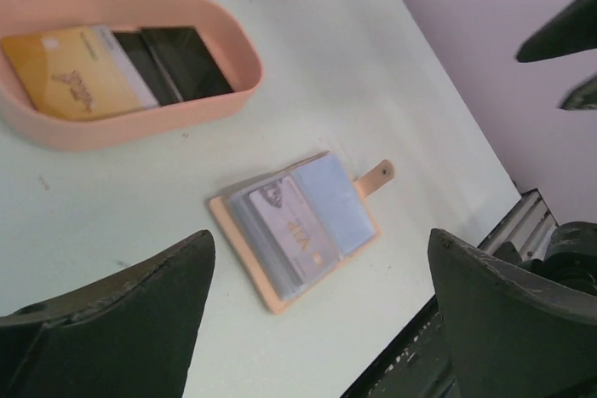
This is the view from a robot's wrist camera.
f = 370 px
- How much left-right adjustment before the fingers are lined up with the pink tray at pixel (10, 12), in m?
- 0.199m left
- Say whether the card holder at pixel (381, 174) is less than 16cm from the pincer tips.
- nope
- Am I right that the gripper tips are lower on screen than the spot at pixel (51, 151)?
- yep
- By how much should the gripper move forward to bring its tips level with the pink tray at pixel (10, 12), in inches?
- 6.2in
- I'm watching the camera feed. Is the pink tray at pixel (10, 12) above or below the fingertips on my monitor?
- above
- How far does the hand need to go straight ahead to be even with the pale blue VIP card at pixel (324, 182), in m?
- 0.157m
